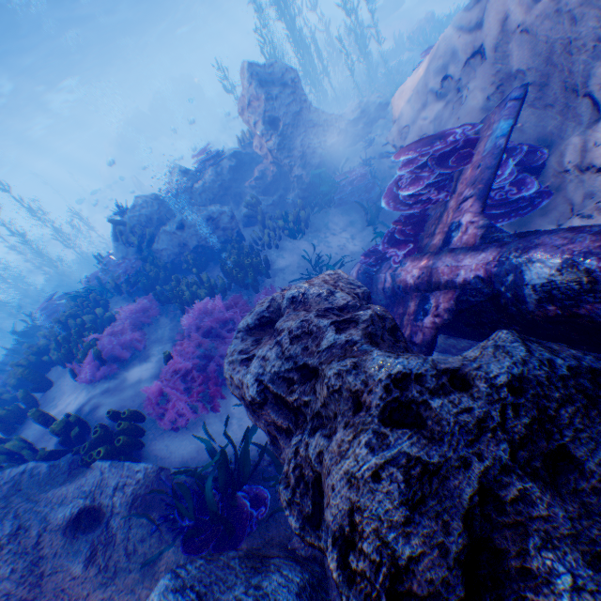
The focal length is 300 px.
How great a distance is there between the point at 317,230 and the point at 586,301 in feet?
26.1

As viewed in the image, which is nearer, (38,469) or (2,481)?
(2,481)

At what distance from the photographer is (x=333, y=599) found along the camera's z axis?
7.68 feet

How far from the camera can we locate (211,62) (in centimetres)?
7538

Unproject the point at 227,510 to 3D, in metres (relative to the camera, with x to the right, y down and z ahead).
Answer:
(-0.90, 2.60, 3.72)

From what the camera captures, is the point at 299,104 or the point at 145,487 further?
the point at 299,104

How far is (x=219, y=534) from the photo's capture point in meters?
3.45

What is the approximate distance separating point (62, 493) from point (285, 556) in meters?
3.34

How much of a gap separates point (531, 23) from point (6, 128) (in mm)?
43761

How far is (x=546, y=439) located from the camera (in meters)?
1.40

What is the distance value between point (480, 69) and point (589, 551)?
7.09 metres

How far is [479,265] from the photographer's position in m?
2.84

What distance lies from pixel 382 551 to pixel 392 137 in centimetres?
873

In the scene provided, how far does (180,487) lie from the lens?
3639mm

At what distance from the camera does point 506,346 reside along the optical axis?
5.67 ft

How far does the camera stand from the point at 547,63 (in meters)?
4.52

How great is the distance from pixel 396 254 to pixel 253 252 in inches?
206

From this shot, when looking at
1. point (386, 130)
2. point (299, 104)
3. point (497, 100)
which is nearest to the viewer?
point (497, 100)

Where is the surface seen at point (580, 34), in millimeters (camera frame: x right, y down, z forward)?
(3536, -3359, 3791)

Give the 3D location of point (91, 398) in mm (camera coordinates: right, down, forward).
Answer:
(-4104, 1927, 5902)

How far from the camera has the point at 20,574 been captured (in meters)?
3.31

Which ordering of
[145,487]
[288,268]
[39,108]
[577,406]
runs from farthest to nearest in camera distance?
[39,108] > [288,268] > [145,487] > [577,406]

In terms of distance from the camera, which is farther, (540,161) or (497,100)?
(497,100)
